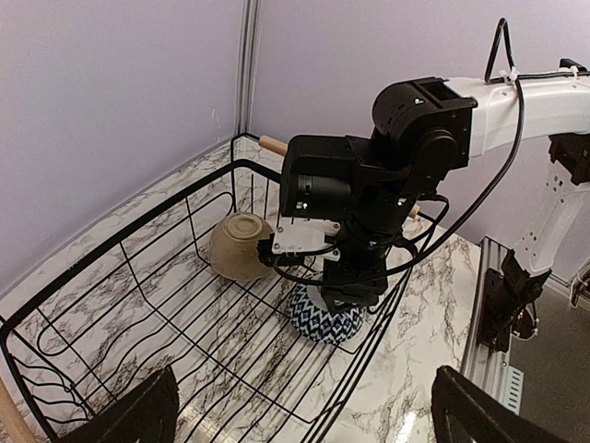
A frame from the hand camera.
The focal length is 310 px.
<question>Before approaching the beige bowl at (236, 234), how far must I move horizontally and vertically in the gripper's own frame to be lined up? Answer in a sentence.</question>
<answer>To line the gripper up with the beige bowl at (236, 234) in its own frame, it should move 96 mm left and 110 mm down.</answer>
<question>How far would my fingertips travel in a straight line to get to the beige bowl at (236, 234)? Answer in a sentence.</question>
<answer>Measured at the fingertips, my distance to the beige bowl at (236, 234) is 371 mm.</answer>
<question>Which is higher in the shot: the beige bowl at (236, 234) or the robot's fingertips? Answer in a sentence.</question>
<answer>The beige bowl at (236, 234) is higher in the shot.</answer>
